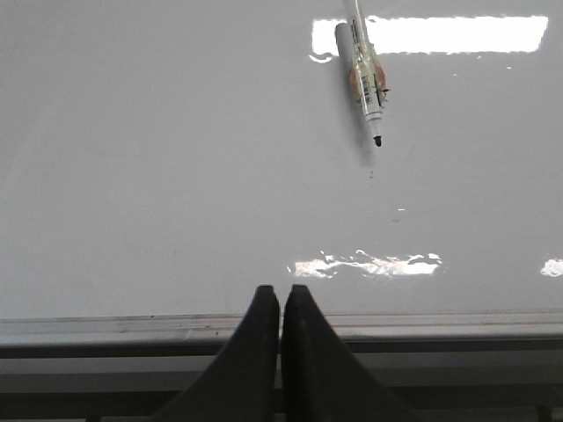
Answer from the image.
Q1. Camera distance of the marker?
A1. Approximately 34.5 centimetres

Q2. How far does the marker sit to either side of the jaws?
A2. 7.2 centimetres right

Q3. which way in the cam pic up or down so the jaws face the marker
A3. Up

